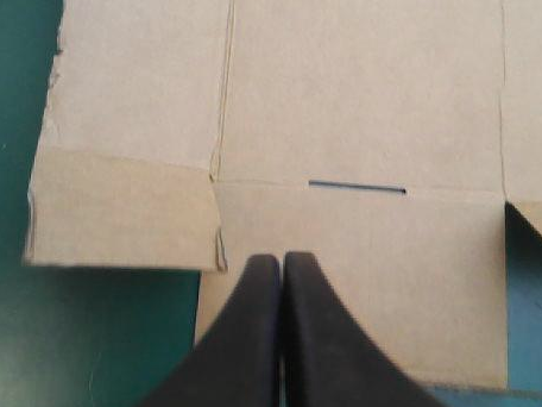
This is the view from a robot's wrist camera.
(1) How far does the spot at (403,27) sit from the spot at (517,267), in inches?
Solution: ~6.4 inches
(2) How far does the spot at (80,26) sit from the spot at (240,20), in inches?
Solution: ~3.9 inches
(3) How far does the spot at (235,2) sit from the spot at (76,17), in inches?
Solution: ~3.9 inches
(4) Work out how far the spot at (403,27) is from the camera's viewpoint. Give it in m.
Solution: ~0.366 metres
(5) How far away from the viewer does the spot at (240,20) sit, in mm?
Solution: ~362 millimetres
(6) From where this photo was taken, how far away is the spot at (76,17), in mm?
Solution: ~357 millimetres
